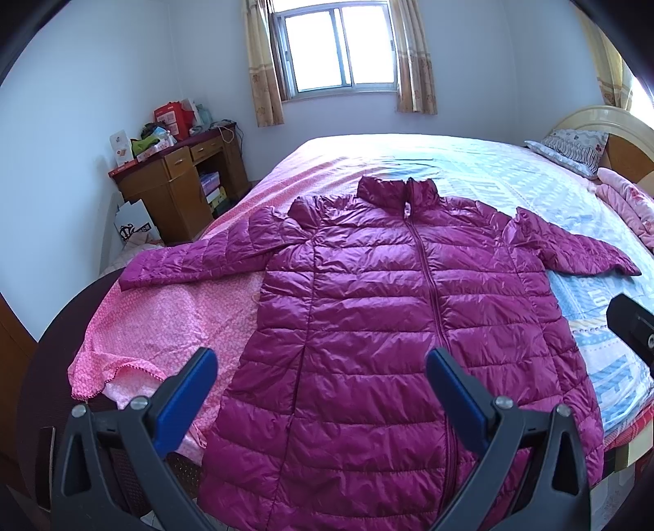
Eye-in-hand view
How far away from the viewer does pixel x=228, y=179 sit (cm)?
192.4
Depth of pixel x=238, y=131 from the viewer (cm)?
188.5
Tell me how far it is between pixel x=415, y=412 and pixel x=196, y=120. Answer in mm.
2344
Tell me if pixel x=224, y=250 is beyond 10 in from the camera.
yes
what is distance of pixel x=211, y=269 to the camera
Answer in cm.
34.1
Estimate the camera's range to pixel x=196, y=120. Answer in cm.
164.5
